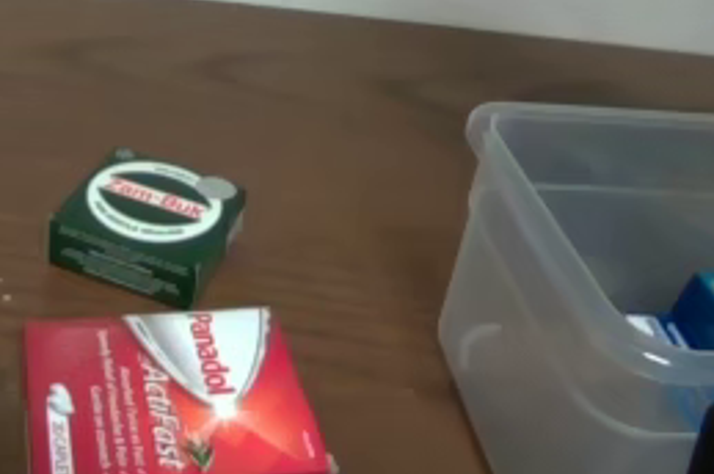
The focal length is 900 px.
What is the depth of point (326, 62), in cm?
56.4
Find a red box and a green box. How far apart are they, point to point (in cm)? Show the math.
Red box: pixel (177, 456), depth ≈ 26.1 cm
Green box: pixel (147, 221), depth ≈ 36.0 cm
Difference in the image plane ≈ 6.2 cm
Depth difference = 36.0 - 26.1 = 9.9 cm
Total distance = √(difference in the image plane² + depth difference²) = √(6.2² + 9.9²) = 11.7 cm
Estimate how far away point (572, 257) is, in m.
0.261
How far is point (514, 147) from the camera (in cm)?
33.0
